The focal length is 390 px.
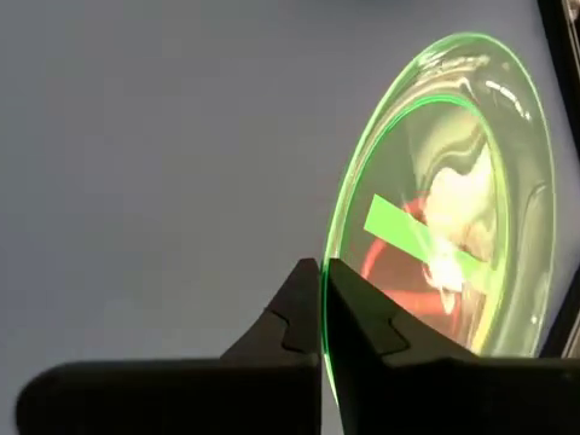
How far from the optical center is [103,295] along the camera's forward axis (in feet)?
0.53

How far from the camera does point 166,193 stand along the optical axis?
0.580 feet

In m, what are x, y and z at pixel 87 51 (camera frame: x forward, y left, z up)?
(0.157, 0.082, 0.068)

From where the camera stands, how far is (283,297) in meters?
0.08

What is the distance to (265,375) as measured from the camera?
3.5 centimetres

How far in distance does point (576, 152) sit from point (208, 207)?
1.577 feet

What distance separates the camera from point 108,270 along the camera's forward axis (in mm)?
162

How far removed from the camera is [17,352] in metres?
0.14

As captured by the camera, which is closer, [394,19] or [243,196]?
[243,196]

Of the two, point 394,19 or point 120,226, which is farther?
point 394,19

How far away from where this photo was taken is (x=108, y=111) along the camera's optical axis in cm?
16.2

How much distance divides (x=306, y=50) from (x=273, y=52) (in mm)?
24

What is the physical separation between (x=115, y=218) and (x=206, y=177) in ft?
0.15

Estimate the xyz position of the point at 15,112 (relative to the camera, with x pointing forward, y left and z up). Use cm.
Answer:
(14.2, 10.2, 3.9)

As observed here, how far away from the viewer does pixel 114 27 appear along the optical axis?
16.3cm

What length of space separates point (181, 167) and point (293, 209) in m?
0.07

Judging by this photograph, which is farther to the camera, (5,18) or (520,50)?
(520,50)

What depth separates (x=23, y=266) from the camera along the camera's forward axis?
0.14 m

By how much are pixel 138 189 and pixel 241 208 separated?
2.05 inches

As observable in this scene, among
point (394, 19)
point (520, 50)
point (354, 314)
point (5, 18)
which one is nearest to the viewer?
point (354, 314)

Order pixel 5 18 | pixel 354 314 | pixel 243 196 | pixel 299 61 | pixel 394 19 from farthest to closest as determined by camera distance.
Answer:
pixel 394 19 > pixel 299 61 > pixel 243 196 > pixel 5 18 > pixel 354 314

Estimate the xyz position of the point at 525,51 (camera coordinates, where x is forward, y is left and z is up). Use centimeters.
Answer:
(39.5, -23.0, 16.3)
